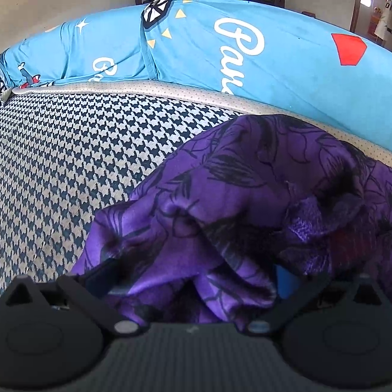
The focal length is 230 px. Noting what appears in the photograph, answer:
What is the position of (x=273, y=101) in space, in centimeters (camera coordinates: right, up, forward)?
(12.8, 15.7, 33.2)

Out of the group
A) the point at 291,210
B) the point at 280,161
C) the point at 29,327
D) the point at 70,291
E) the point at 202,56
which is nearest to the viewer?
the point at 29,327

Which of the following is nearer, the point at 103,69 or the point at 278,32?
the point at 278,32

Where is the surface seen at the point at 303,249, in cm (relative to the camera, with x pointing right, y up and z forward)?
(7.4, -3.5, 13.8)

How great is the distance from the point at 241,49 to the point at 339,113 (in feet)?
0.61

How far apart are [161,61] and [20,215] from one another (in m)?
0.36

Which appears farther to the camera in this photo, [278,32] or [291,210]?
[278,32]

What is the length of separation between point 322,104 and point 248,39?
154mm

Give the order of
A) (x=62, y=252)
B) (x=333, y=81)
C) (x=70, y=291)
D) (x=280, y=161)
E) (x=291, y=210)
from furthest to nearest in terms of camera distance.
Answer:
(x=333, y=81), (x=62, y=252), (x=280, y=161), (x=291, y=210), (x=70, y=291)

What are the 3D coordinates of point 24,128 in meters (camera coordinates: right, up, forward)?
(-0.397, 0.165, 0.396)

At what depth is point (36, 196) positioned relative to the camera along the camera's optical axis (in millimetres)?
291

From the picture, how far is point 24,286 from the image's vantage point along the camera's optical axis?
0.07 metres

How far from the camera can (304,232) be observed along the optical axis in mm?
138

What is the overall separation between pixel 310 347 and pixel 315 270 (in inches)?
3.97

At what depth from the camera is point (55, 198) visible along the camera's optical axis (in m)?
0.29

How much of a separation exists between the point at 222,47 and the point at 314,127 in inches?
8.26

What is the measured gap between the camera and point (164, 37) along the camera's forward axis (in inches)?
12.82

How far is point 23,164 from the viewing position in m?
0.33

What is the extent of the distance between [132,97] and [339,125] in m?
0.37

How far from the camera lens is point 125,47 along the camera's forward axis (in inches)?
14.31

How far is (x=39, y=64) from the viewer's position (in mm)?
459

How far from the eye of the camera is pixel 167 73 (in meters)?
0.37

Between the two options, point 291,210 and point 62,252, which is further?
point 62,252
